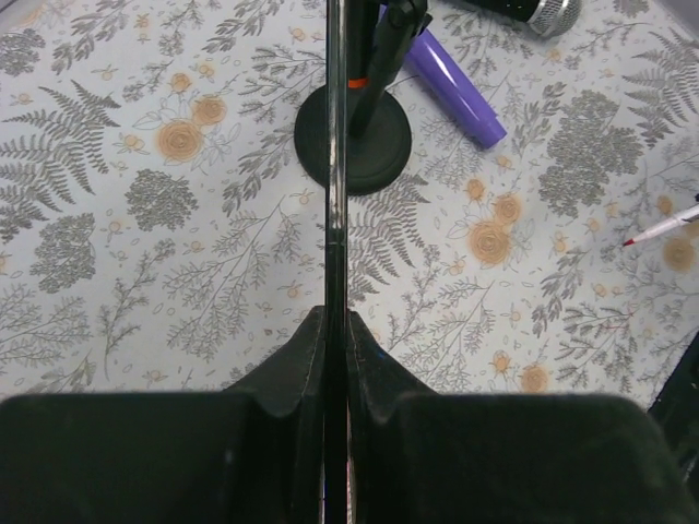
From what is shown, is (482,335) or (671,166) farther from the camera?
(671,166)

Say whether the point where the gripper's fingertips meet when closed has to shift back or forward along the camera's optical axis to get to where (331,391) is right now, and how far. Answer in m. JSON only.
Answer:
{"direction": "back", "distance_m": 0.045}

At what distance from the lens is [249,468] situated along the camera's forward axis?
45 mm

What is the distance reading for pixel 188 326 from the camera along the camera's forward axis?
37.5 cm

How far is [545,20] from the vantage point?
43.7cm

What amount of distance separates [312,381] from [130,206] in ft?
1.173

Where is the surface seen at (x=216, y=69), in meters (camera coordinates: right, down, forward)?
(-0.119, -0.189, 0.409)

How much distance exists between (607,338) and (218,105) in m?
0.450

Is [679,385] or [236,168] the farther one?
[679,385]

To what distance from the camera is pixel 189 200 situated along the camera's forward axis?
1.277 ft

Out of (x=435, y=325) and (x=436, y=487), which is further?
(x=435, y=325)

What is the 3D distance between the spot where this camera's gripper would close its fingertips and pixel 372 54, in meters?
0.212

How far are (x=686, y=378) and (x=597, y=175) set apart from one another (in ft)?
0.758

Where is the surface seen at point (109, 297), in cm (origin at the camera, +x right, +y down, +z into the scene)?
(-20.0, 2.7, 36.9)

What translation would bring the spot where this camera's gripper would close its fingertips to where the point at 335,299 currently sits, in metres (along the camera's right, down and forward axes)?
(0.000, -0.010, -0.042)

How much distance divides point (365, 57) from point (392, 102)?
120 millimetres

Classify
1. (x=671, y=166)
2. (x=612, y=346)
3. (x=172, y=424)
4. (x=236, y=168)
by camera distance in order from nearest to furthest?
(x=172, y=424) → (x=236, y=168) → (x=612, y=346) → (x=671, y=166)

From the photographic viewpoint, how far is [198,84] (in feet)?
1.326

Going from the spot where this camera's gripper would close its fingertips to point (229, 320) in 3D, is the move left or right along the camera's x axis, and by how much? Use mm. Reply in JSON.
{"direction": "left", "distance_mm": 97}

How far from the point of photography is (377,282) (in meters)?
0.405

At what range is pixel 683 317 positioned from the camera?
449 mm

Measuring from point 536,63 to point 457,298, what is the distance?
27.6 centimetres

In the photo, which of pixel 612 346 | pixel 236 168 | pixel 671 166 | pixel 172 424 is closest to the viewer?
pixel 172 424

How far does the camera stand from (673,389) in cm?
43.8

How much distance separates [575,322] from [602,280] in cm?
5.6

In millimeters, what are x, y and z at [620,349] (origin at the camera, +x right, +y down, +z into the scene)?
(286, 86, 433)

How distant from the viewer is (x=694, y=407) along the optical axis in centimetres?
44.0
